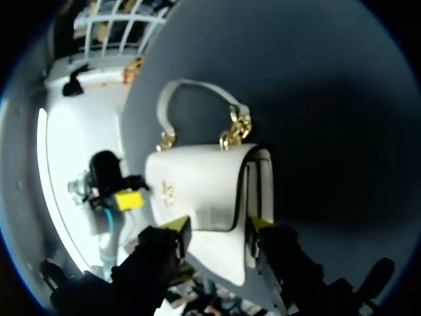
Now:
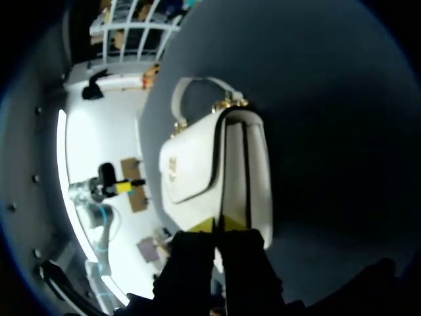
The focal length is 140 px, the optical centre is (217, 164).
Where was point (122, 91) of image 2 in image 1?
[102, 86]
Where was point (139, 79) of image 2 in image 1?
[120, 73]
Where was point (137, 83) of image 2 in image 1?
[117, 78]
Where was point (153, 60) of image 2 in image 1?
[135, 53]
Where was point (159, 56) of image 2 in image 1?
[142, 49]
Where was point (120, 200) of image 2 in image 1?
hidden
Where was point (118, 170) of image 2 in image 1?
hidden
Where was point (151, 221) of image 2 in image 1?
[136, 221]
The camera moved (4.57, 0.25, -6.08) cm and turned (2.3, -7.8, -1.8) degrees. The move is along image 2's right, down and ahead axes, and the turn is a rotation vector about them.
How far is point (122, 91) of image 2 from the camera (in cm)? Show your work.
Match in image 1: (102, 86)
Lens distortion: too large to triangulate
Estimated depth ≈ 217.2 cm
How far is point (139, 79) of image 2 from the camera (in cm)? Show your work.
Match in image 1: (120, 73)
Lens distortion: too large to triangulate
Estimated depth ≈ 239.3 cm
